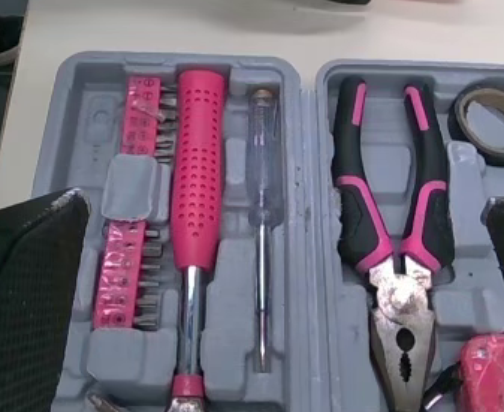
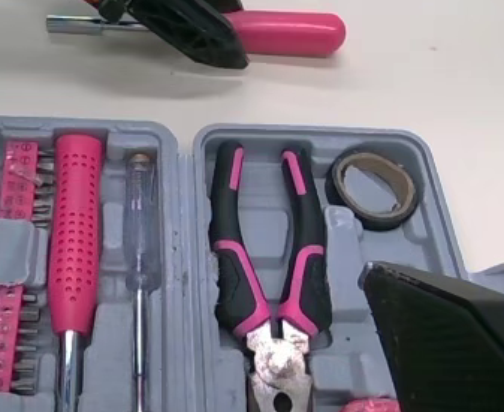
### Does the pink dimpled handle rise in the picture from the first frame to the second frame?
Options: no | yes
no

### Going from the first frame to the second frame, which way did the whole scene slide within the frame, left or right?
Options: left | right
left

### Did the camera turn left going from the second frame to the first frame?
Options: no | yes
yes

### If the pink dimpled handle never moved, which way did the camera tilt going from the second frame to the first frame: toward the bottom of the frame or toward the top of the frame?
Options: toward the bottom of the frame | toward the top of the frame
toward the bottom of the frame

